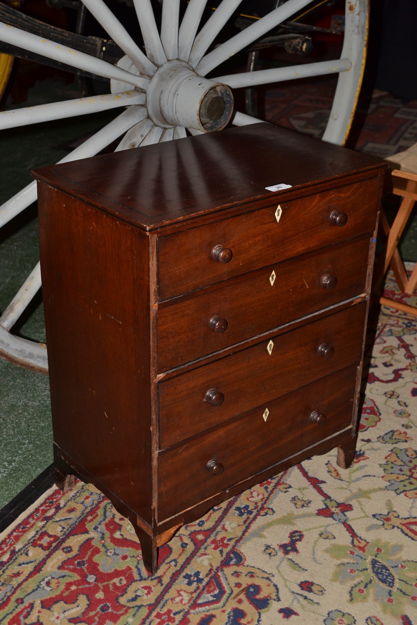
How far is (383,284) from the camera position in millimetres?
3416

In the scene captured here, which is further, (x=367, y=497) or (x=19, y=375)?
(x=19, y=375)

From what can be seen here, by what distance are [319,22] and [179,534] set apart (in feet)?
20.8

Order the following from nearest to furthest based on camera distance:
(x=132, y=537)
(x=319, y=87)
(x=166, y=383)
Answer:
(x=166, y=383) < (x=132, y=537) < (x=319, y=87)

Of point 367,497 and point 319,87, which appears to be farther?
point 319,87

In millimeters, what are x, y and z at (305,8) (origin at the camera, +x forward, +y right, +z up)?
(3006, 394, 1228)

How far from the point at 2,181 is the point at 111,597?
2.79 m

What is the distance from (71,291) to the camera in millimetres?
1860

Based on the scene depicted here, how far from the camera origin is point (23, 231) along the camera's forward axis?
3742mm

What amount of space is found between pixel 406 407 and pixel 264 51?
501 cm

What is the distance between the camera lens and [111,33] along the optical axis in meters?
2.16

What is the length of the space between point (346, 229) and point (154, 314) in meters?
0.63

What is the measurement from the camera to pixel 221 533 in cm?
211

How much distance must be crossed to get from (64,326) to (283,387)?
61cm

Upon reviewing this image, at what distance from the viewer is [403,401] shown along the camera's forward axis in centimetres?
269

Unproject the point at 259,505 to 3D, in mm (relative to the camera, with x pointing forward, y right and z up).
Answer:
(2219, 151, -577)

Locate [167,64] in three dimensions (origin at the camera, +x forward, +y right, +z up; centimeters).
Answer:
(225, -12, 75)

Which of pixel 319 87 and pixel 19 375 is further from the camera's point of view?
pixel 319 87

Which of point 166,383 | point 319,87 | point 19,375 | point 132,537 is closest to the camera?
point 166,383

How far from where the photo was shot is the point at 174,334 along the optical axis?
169 centimetres

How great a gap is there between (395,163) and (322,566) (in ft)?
5.49

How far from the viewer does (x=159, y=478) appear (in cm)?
182

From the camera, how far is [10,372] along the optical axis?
277cm
